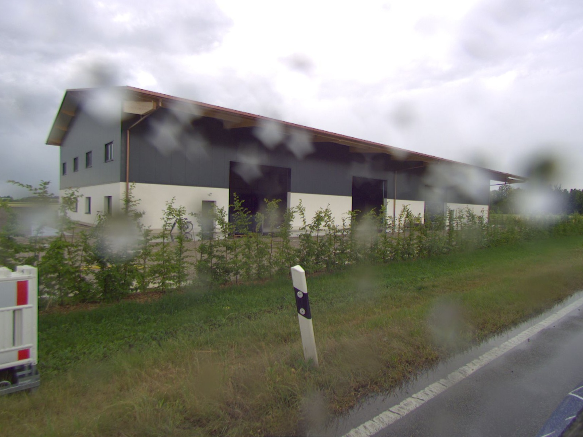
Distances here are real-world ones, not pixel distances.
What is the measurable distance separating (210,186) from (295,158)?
8.34 m

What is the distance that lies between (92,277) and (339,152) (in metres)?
29.8

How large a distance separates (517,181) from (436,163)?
2077 centimetres

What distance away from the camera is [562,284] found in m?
7.12

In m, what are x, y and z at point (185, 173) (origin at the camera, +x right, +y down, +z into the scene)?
(-7.12, -2.93, 24.19)

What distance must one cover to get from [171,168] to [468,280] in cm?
1955

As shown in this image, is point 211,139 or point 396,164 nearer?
point 211,139

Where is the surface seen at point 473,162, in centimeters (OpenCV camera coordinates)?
(2077, -609, 4133)

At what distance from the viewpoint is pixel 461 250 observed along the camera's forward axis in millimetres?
14704

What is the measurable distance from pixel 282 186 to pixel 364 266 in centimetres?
4793

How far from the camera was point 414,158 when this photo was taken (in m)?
37.6

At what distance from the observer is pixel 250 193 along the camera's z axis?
48293 millimetres

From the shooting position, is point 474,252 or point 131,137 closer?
point 474,252

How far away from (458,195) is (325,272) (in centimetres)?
4673

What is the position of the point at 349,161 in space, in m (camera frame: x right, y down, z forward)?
(5.68, -5.32, 35.19)

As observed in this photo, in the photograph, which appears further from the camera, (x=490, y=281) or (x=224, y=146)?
(x=224, y=146)

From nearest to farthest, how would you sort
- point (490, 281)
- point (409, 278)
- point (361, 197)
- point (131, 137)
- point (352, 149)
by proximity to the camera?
1. point (490, 281)
2. point (409, 278)
3. point (131, 137)
4. point (352, 149)
5. point (361, 197)

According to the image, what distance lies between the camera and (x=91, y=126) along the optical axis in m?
27.0

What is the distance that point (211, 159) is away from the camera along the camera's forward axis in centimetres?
2538

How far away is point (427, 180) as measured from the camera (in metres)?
44.8

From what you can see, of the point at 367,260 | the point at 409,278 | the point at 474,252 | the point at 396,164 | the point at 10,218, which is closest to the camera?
the point at 10,218

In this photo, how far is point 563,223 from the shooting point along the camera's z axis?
974 inches

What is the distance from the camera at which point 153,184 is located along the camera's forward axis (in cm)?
2283
